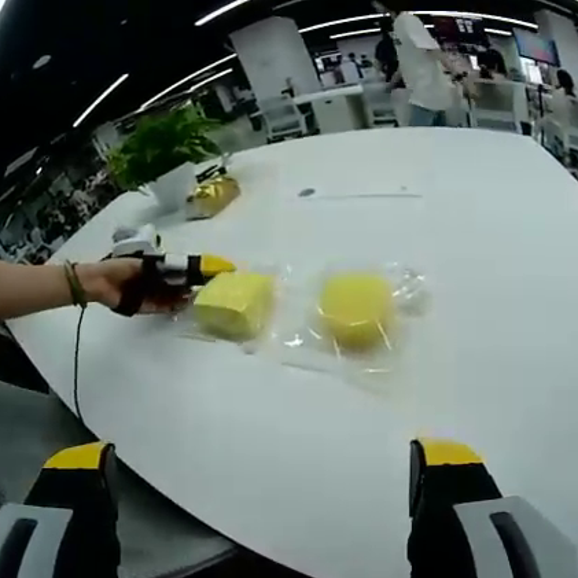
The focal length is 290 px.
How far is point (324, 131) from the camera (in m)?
2.68
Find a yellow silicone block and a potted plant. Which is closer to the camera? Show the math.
Yellow silicone block: pixel (234, 306), depth ~ 34.5 cm
Potted plant: pixel (157, 155), depth ~ 70.0 cm
Compare the depths: 34.5 < 70.0
Closer to the camera: yellow silicone block
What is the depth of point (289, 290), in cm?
39.5
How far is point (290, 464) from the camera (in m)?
0.23
